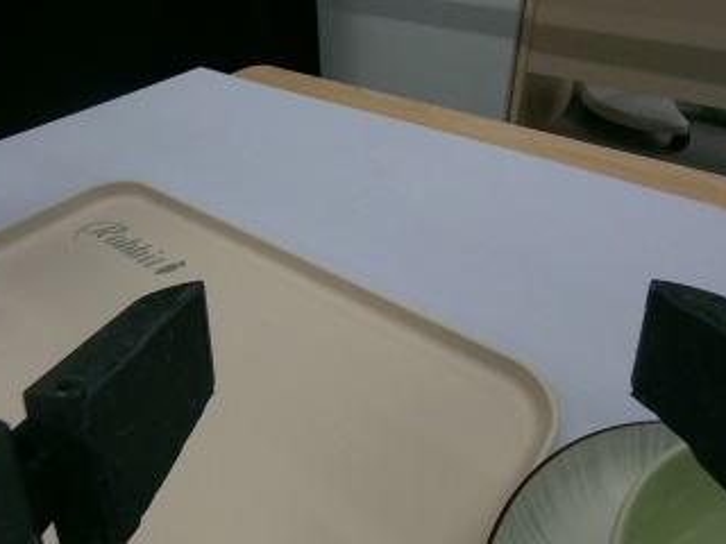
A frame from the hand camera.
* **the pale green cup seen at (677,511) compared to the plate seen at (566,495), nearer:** the pale green cup
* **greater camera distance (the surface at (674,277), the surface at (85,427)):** the surface at (674,277)
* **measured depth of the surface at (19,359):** 10.7in
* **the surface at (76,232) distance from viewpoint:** 14.4in
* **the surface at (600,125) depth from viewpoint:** 67.0in
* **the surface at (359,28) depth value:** 58.4in
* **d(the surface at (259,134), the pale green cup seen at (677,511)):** 17.4in
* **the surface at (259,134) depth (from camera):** 19.1in
